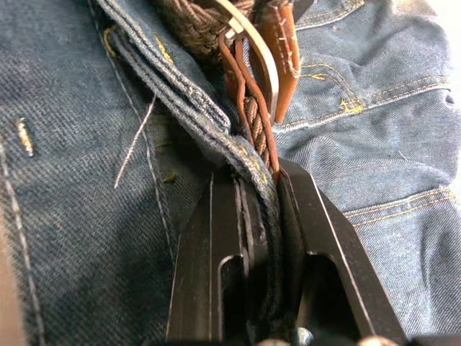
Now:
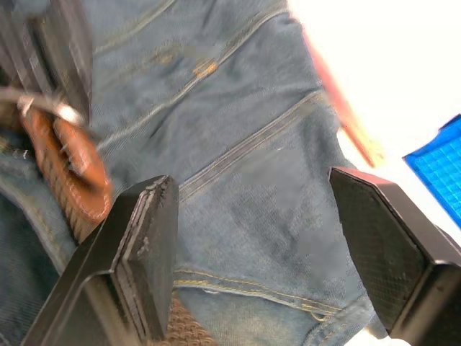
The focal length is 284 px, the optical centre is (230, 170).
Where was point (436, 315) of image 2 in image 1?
on the gripper
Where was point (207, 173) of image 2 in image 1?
hidden
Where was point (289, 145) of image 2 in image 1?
[407, 234]
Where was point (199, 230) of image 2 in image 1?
hidden
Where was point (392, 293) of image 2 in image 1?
on the gripper
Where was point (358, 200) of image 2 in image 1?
on the gripper
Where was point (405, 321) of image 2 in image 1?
on the gripper
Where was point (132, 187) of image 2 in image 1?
on the gripper
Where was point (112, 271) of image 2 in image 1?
on the gripper
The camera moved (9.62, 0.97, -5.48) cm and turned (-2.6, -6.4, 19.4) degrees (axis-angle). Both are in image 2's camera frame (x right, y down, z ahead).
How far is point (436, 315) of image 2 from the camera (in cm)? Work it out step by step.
In image 1: it moves with the camera, so can't triangulate
Depth by eye: about 6.0 cm
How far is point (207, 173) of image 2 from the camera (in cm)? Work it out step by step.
In image 1: hidden, so can't triangulate
Depth by eye: about 20.4 cm
